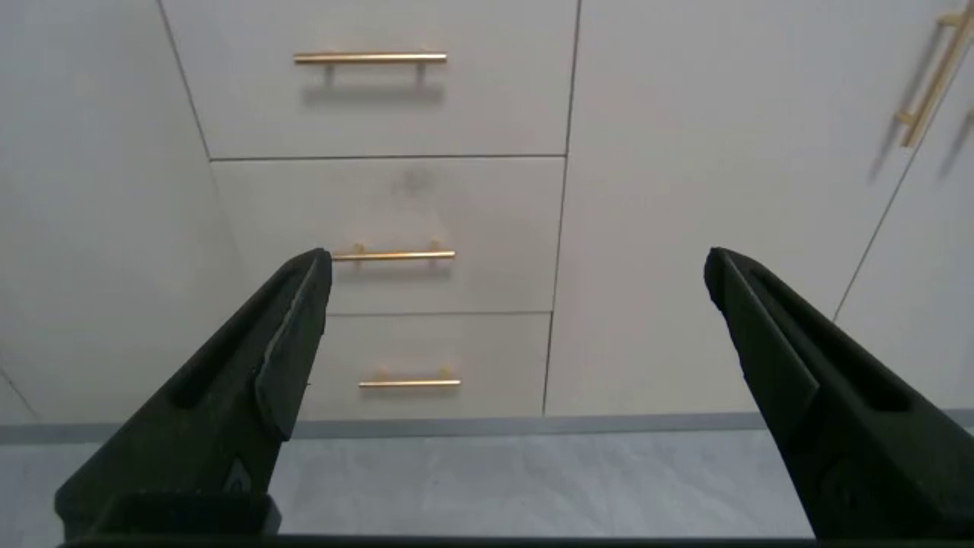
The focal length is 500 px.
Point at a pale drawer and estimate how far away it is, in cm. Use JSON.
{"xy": [478, 204], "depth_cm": 60.6}
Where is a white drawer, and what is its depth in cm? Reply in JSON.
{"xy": [478, 105], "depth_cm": 53.8}
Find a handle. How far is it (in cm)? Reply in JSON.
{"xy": [904, 114], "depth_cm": 54.4}
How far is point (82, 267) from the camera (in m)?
0.65
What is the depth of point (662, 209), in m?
0.61
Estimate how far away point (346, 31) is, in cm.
49.1
